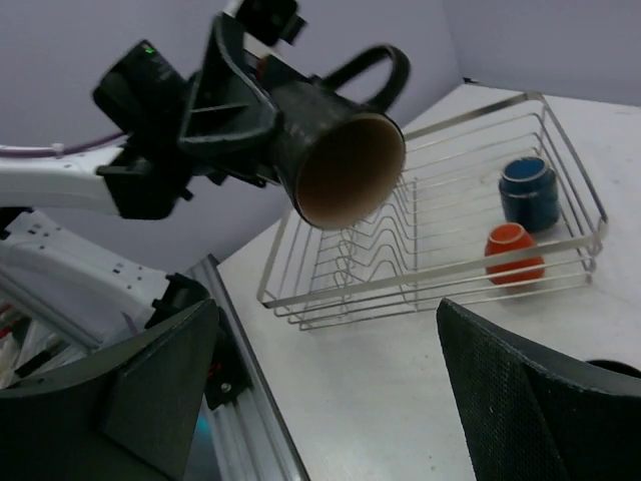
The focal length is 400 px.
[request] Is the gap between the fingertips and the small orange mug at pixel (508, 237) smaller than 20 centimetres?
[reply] No
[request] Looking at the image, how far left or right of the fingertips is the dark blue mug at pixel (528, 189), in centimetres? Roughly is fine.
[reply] My estimate is 23 centimetres to the right.
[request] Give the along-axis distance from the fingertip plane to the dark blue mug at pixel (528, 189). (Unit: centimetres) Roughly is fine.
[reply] 26 centimetres more.
